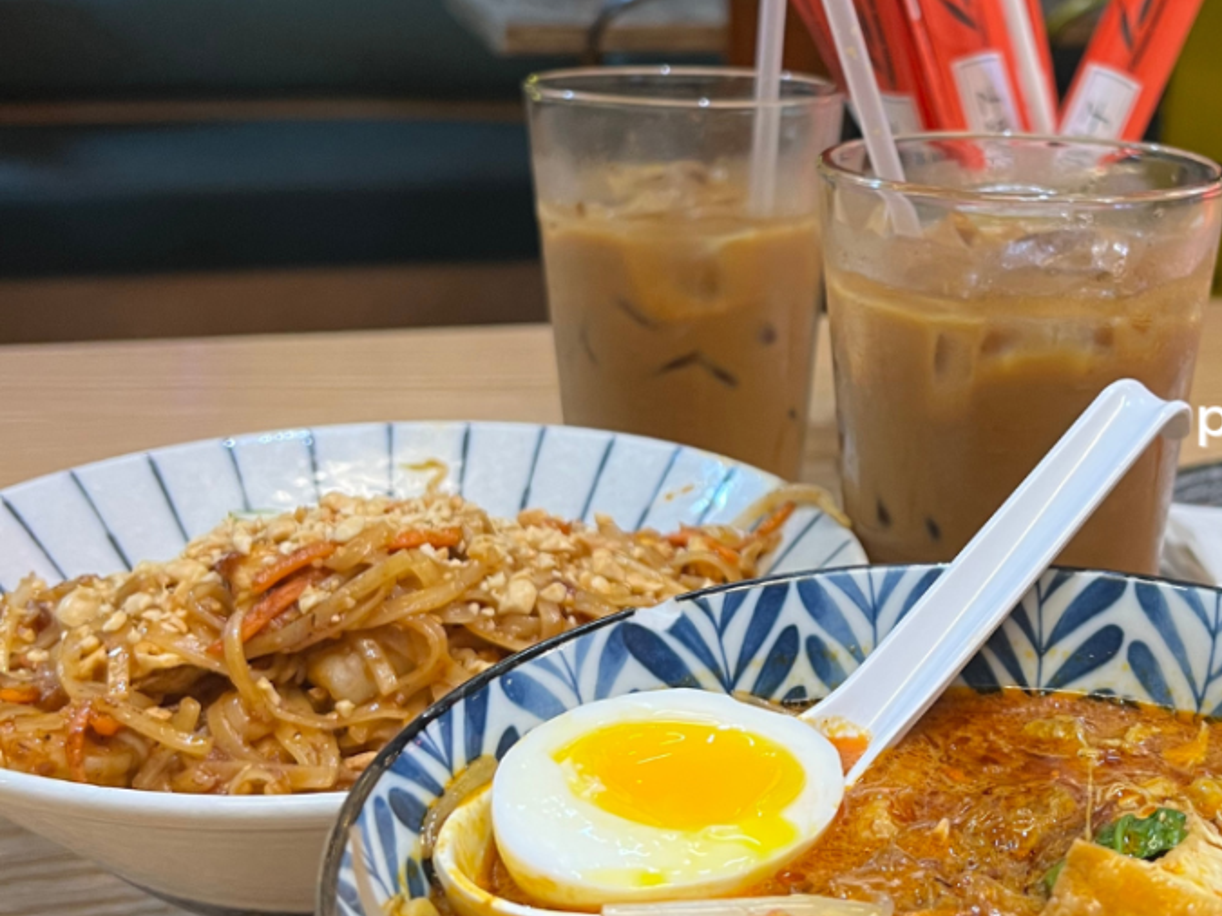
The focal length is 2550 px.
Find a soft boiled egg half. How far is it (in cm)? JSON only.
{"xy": [661, 799], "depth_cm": 37.6}
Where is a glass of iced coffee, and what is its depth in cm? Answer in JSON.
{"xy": [1009, 324], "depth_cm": 48.3}
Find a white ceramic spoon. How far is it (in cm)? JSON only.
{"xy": [806, 741], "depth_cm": 39.2}
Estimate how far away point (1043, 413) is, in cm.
49.1
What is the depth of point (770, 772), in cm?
38.6
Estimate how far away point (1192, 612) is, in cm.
40.8
